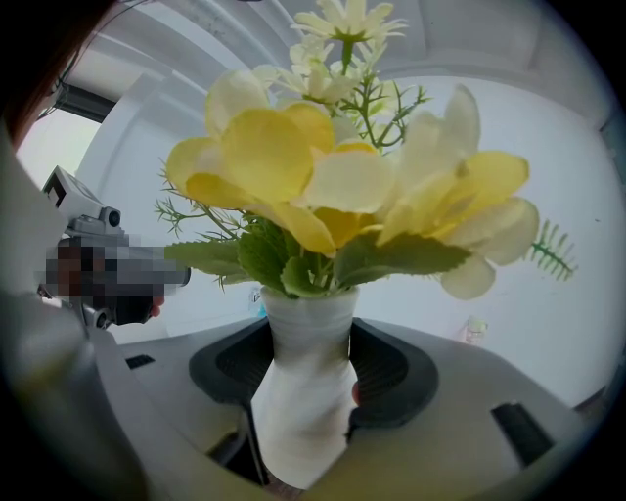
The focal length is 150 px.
Is the spot at pixel 419,316 nearer to the camera than the spot at pixel 350,300, or the other way round?
A) the spot at pixel 419,316 B) the spot at pixel 350,300
Answer: B)
which is deeper the spot at pixel 338,340 or the spot at pixel 397,321
A) the spot at pixel 338,340 B) the spot at pixel 397,321
Answer: B)
What's the distance to the spot at pixel 380,287 from the camera position?
A) 129 centimeters B) 603 centimeters C) 279 centimeters D) 60 centimeters
Answer: D)
In this photo, does the spot at pixel 188,301 lie less than 24 centimeters from the point the shot was taken from?
A) No B) Yes
Answer: A)
Checking: how far is the spot at pixel 300,306 from my camera right now?
A) 7 centimeters B) 9 centimeters C) 13 centimeters D) 5 centimeters
Answer: A)
Give an estimate of the distance between the spot at pixel 419,316 and the spot at pixel 338,340.
A) 110 centimeters B) 63 centimeters
Answer: B)
